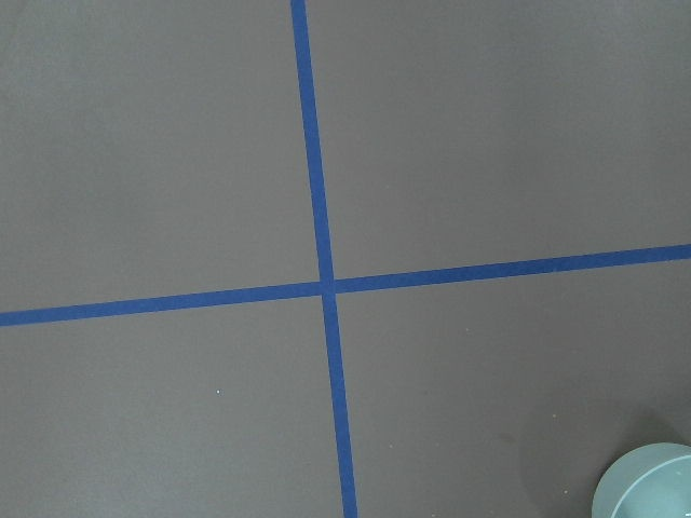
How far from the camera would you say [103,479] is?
371 mm

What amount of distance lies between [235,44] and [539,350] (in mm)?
306

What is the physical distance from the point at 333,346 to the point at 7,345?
24.0 centimetres

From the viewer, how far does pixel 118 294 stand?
0.363 m

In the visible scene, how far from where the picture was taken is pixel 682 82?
13.66 inches

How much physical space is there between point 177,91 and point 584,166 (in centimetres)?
29.2

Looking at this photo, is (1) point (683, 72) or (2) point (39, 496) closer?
(1) point (683, 72)

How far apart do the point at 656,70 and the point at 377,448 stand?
332 millimetres

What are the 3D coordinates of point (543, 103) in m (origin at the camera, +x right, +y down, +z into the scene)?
(0.138, -0.111, 0.350)

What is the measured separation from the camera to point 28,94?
356 millimetres

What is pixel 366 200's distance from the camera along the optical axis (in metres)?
0.356

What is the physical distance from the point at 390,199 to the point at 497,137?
0.283ft

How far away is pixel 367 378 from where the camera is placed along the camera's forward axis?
0.364m

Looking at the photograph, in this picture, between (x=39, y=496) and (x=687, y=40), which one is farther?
(x=39, y=496)

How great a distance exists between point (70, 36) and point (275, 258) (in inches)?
8.42

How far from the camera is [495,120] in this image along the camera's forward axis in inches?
13.84

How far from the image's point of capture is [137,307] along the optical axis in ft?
1.188

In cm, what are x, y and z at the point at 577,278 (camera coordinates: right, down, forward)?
(16.5, 1.3, 35.7)

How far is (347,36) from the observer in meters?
0.350

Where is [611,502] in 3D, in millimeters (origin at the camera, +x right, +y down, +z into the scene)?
(175, 159, 328)
